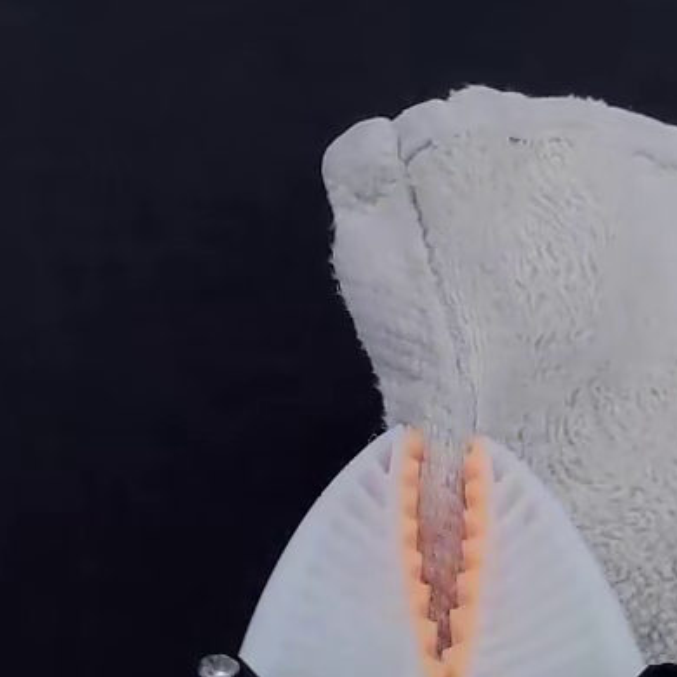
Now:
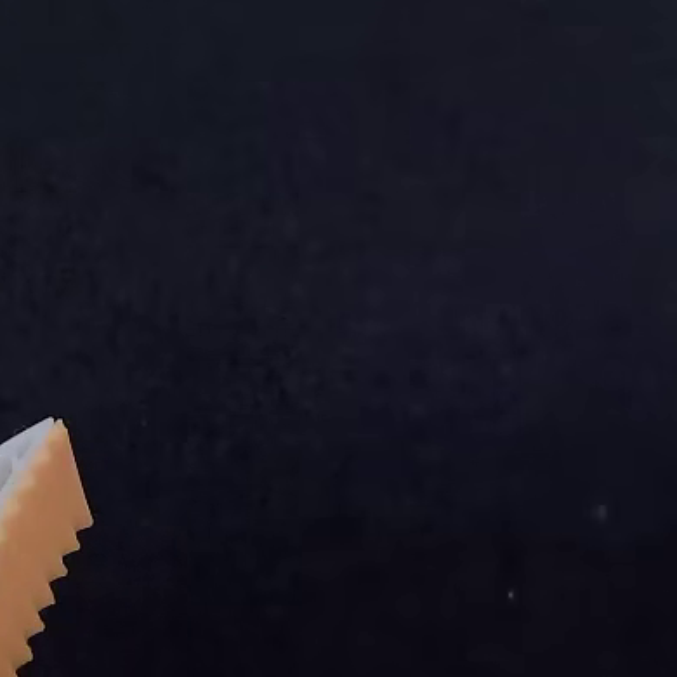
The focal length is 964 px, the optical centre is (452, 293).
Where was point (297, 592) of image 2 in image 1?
out of view
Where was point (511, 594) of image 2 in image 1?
out of view
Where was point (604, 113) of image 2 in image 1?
[594, 36]
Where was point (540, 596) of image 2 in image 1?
out of view
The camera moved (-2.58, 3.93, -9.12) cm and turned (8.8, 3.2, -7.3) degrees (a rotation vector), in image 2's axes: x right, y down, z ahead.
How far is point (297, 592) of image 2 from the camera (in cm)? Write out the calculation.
Match in image 1: out of view, so can't triangulate
Depth ≈ 21.5 cm
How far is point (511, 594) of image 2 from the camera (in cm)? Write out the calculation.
Match in image 1: out of view, so can't triangulate
Depth ≈ 22.9 cm
